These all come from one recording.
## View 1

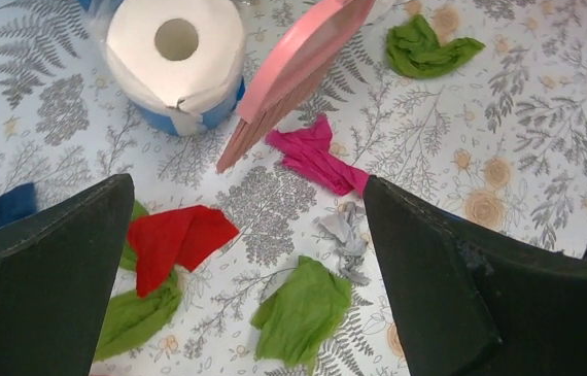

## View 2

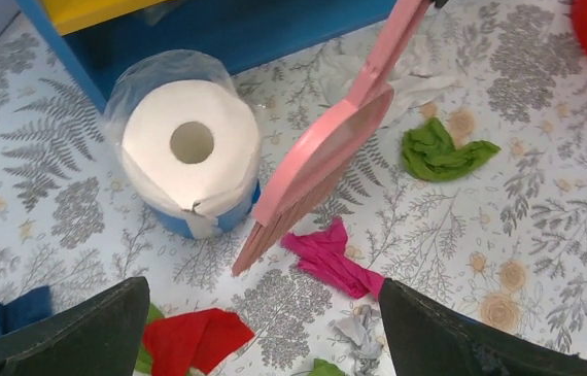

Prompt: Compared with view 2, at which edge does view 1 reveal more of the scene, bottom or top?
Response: bottom

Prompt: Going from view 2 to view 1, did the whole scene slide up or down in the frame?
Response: up

